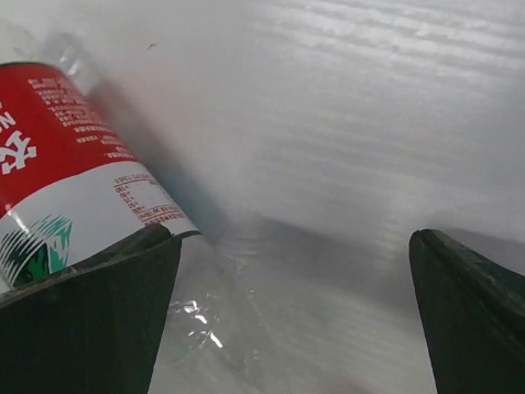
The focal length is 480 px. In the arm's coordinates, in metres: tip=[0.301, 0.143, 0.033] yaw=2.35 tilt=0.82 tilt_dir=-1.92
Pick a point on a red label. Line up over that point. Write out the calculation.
Red label: at (10, 133)
Where the gripper would land: (323, 216)
Offset right in the picture ≈ -0.096 m
Offset up in the picture ≈ 0.030 m
Picture right, in the arm's axes = (cos(yaw), sin(yaw)) = (cos(2.35), sin(2.35)) = (-0.703, 0.711)
Picture up, in the arm's axes = (-sin(yaw), cos(yaw)) = (-0.711, -0.703)
Move = offset right × picture right + offset up × picture up = -0.096 × (-0.703, 0.711) + 0.030 × (-0.711, -0.703) = (0.046, -0.089) m
Goal = tip + move = (0.301, 0.143) + (0.046, -0.089) = (0.347, 0.054) m
Distance to move = √(0.046² + (-0.089)²) = 0.100 m
Already lined up (within 0.02 m)? 0.100 ≥ 0.02, so no
